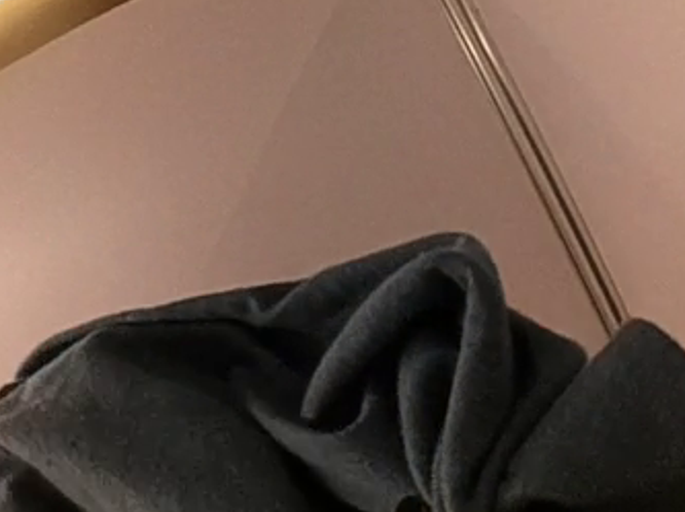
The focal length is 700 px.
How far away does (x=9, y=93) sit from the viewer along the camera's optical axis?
761mm

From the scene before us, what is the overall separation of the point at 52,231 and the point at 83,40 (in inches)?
8.90

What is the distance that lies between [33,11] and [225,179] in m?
2.296

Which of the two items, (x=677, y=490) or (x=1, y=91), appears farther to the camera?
(x=1, y=91)

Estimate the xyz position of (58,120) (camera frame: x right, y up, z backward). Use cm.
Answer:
(-33.8, 14.9, -77.0)

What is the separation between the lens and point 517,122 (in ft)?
2.684

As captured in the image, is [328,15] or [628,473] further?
[328,15]

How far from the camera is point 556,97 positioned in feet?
2.423

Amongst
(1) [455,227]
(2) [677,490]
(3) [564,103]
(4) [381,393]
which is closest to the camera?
(2) [677,490]

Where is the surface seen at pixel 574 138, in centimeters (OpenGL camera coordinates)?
(26.0, 13.0, -74.4)

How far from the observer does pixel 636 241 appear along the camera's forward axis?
73.3 cm

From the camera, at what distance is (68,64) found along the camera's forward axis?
768mm

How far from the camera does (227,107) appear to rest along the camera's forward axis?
2.589ft

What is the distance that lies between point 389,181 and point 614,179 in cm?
25.8

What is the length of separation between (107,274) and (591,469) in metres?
0.764

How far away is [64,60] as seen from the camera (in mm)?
767

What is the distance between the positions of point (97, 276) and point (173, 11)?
0.321 m

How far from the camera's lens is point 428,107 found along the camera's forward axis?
0.813 metres

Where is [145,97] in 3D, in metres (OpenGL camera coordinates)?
(-0.233, 0.177, -0.779)

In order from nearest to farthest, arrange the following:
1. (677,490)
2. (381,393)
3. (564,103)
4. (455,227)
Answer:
1. (677,490)
2. (381,393)
3. (564,103)
4. (455,227)

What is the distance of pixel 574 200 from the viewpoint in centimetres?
82.5

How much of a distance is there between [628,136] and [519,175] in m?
0.207

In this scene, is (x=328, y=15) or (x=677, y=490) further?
(x=328, y=15)
